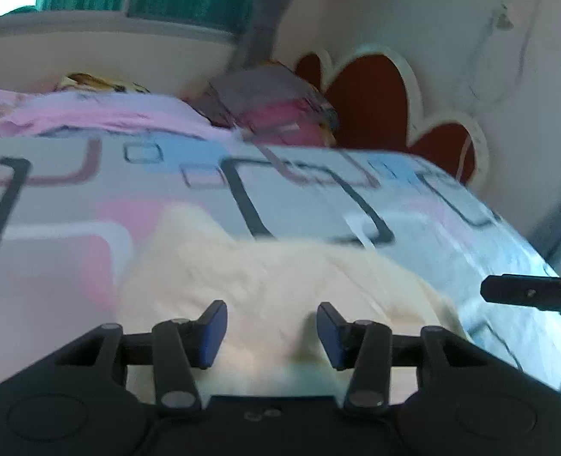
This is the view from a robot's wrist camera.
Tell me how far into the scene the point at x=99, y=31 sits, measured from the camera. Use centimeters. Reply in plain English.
In camera coordinates, the point at x=99, y=31 has a depth of 124.4cm.
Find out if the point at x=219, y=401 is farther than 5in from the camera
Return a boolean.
false
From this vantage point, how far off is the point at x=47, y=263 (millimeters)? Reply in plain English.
The camera is separated from the point at x=47, y=263 by 249mm.
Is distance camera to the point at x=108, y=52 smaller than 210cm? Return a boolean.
true
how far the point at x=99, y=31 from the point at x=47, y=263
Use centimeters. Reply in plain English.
From the point at x=99, y=31 to the point at x=47, y=263 it is 163.0cm.
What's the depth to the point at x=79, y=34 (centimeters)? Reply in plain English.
Looking through the camera, the point at x=79, y=34 is about 118.6cm away.
